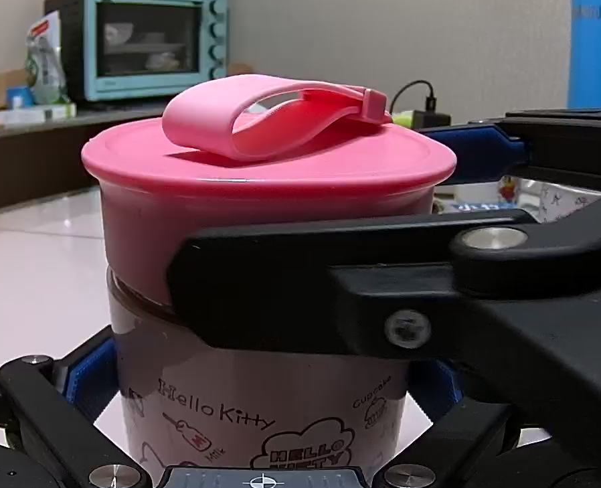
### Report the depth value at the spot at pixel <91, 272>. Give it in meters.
approx. 0.370 m

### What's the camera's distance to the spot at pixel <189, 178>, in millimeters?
approx. 83 mm

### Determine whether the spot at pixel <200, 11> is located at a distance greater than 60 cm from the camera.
yes

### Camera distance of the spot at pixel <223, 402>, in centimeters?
approx. 9.8 cm

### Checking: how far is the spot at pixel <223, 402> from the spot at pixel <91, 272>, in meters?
approx. 0.310 m

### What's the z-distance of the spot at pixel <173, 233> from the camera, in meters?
approx. 0.088 m

